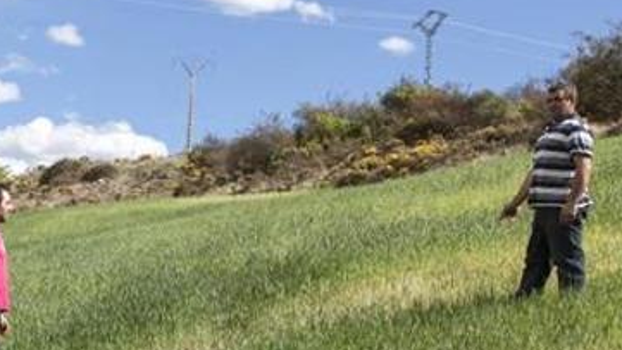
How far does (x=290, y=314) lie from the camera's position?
12.1 metres

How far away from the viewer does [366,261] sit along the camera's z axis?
14767 millimetres

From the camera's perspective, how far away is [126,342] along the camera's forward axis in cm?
1176

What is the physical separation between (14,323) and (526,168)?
16248 millimetres

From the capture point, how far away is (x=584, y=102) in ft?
151

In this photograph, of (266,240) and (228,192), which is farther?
(228,192)

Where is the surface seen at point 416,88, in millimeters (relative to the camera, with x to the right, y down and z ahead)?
(6008, -4990, 62494)

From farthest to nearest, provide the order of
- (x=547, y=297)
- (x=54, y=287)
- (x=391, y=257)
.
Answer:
1. (x=54, y=287)
2. (x=391, y=257)
3. (x=547, y=297)

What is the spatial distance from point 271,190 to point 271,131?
10.9 metres

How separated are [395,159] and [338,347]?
37.9m

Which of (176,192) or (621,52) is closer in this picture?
(621,52)

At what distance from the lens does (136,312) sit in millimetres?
13196

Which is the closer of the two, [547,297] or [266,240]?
[547,297]

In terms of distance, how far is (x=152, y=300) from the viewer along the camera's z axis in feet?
45.8

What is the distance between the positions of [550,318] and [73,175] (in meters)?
61.8

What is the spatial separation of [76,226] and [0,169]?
3793 cm

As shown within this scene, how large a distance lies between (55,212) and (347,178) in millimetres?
13850

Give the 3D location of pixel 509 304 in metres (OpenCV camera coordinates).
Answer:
(1.78, 1.19, 9.74)

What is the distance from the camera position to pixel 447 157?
4410cm

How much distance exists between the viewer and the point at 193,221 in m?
31.2

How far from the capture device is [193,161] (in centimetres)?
6364

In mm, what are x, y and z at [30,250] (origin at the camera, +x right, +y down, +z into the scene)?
(-8430, 2264, 30333)

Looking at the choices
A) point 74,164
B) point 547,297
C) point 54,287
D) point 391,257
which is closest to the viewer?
point 547,297
